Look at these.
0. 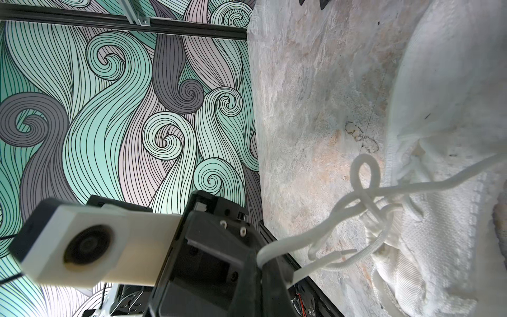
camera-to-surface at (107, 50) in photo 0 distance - 0.616 meters
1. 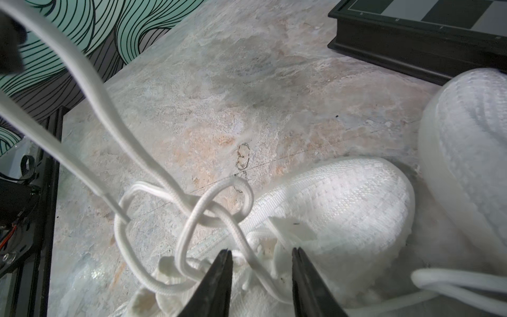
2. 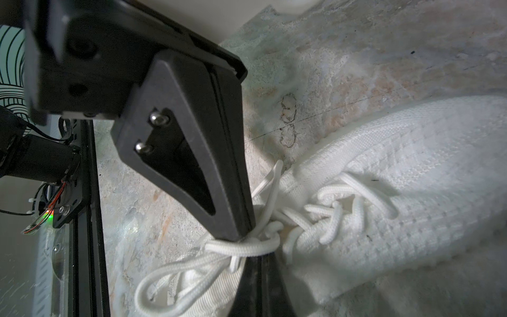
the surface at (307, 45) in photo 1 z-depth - 0.266 meters
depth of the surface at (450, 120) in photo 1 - 0.123 meters
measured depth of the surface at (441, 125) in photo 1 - 0.128 meters
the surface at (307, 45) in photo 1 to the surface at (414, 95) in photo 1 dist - 0.155 meters
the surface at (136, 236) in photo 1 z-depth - 0.212 meters
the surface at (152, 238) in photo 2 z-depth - 0.203 meters
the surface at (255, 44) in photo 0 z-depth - 0.591 meters
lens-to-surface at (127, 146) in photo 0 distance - 0.631 meters
